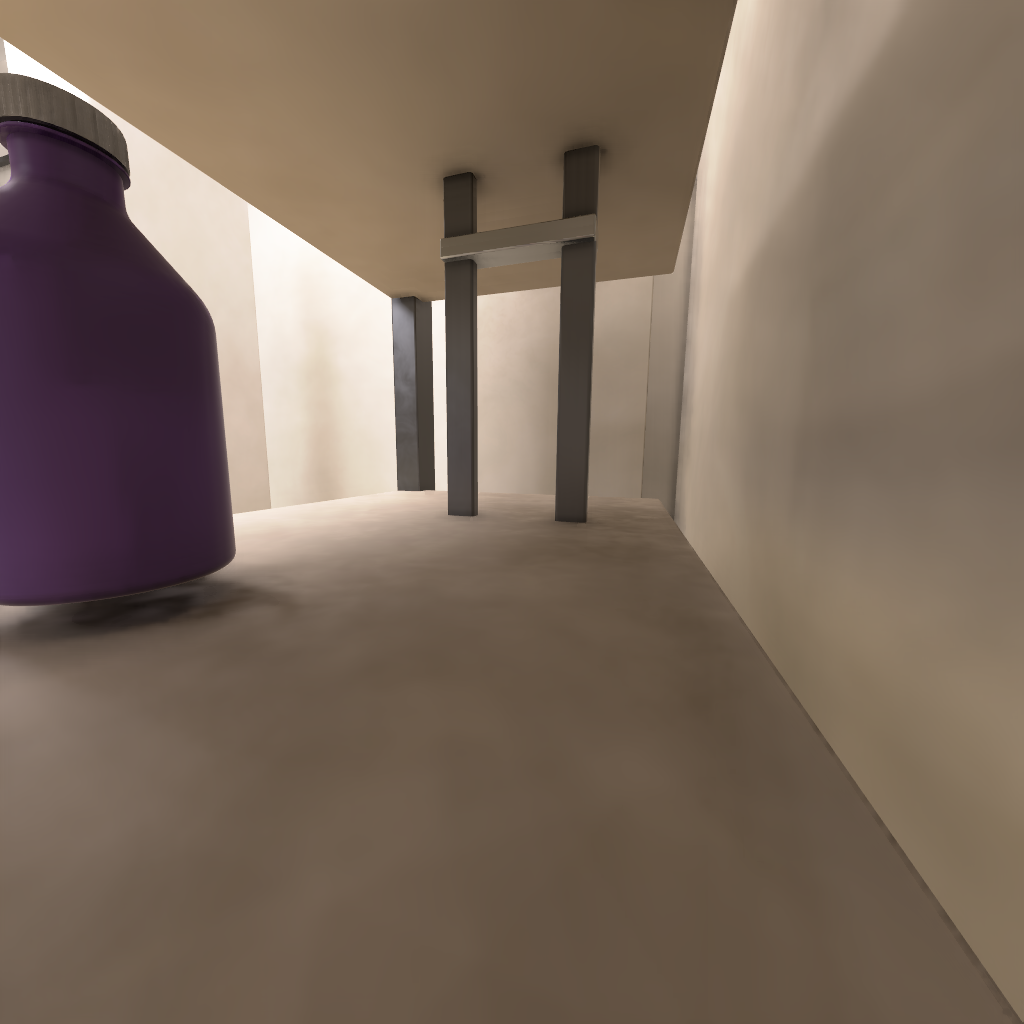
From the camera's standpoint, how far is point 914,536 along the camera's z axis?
8.98 inches

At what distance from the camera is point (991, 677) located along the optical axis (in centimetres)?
17.7

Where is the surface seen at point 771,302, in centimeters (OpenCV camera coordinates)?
(32.7, -26.4, 49.3)

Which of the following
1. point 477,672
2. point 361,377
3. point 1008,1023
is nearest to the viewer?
point 1008,1023

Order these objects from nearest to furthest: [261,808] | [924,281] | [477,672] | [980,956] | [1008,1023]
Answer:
[1008,1023]
[261,808]
[477,672]
[980,956]
[924,281]

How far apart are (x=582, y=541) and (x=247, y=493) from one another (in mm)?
1332

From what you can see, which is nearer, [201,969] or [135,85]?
[201,969]

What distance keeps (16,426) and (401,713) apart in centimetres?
18.9

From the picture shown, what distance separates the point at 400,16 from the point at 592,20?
5.91 inches

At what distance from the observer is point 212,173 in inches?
18.80

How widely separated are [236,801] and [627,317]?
1.324 meters

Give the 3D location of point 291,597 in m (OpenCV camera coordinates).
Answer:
(-0.126, 0.049, 0.223)

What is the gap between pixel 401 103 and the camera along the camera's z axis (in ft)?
1.247

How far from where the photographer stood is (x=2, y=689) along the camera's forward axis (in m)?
0.134

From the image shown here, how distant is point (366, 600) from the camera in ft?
0.722

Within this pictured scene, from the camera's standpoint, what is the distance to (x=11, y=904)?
0.071 meters

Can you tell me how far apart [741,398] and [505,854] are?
0.683m

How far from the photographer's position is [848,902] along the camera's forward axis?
2.84 inches

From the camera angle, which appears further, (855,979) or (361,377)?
(361,377)

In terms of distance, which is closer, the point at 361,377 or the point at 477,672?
the point at 477,672

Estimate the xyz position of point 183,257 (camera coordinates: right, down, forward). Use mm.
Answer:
(-915, -709, 1089)

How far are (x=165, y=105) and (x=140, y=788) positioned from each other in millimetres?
604

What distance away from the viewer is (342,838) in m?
0.083
